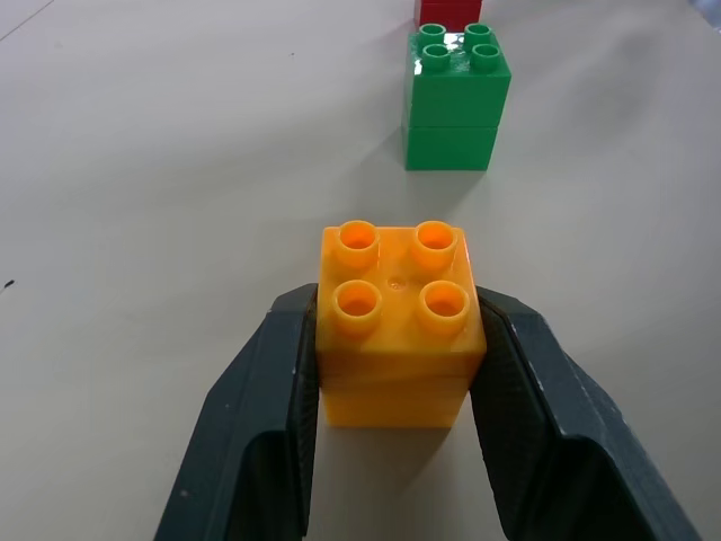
Any idea how wide the yellow cube at 397,339 is? No need to be exact. Don't use digits. Thirty millimetres
The yellow cube at 397,339: how long? No need to be exact. Don't use digits. Forty-five millimetres
what is distance of the yellow cube at 397,339 to the camera
No need to be exact. Don't use digits. Seventy-nine millimetres
